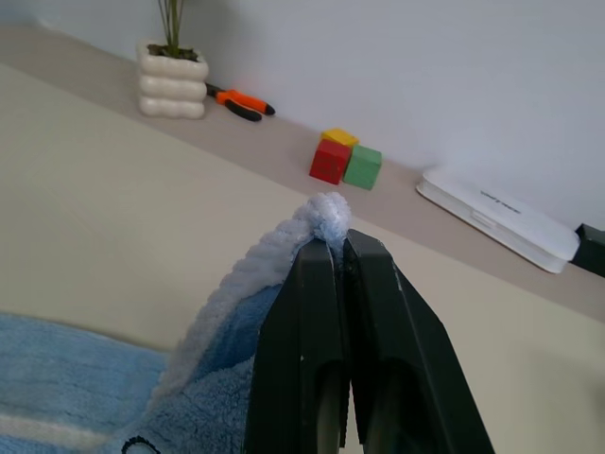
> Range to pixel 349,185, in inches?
19.5 inches
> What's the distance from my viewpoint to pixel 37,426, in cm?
17.8 centimetres
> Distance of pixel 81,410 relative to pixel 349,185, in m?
0.384 metres
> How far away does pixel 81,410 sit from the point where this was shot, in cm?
18.8 centimetres
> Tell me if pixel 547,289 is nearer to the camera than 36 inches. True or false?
True
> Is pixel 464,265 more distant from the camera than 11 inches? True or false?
True
